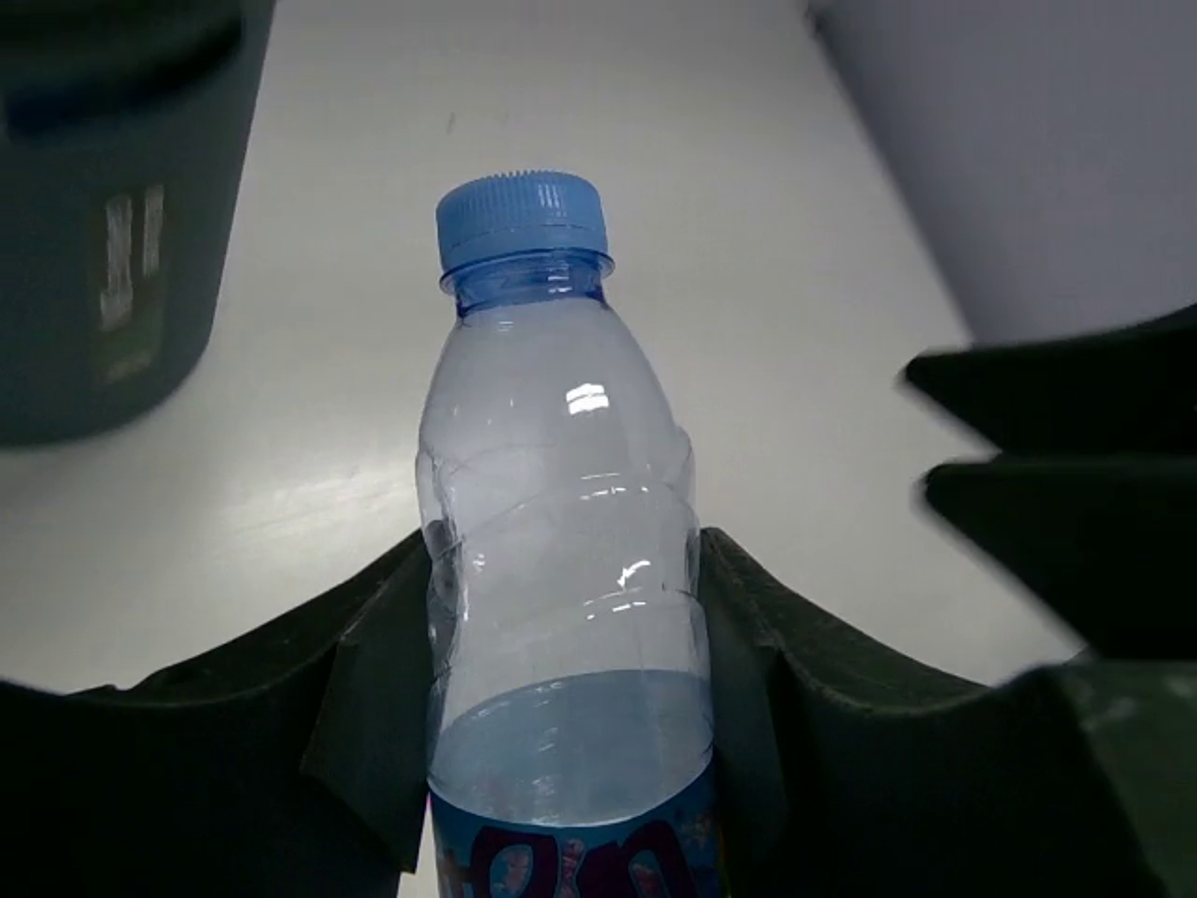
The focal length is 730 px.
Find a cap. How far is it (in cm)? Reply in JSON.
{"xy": [496, 216], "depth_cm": 11.8}
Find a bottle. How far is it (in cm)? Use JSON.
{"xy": [571, 784], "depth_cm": 10.1}
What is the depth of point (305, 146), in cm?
44.5
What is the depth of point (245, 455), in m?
0.360
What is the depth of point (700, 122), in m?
0.653
